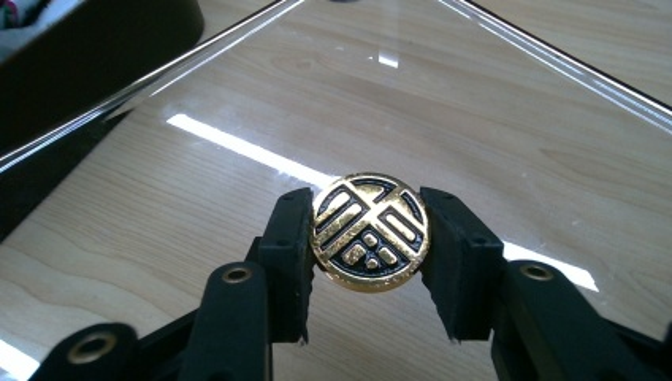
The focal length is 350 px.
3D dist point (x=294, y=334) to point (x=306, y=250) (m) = 0.019
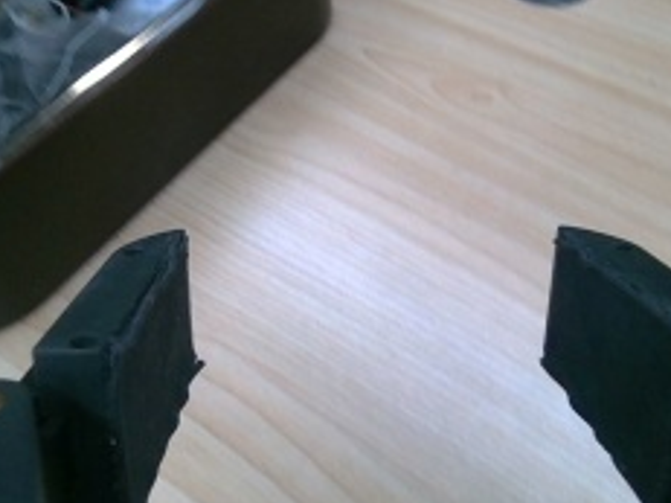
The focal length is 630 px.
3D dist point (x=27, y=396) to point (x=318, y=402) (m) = 0.152
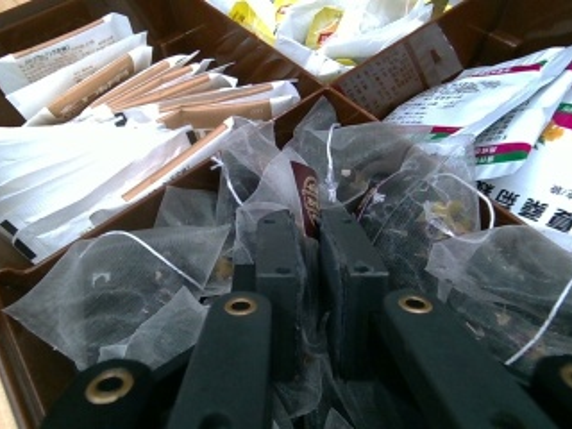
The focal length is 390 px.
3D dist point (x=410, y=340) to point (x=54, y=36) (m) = 0.203
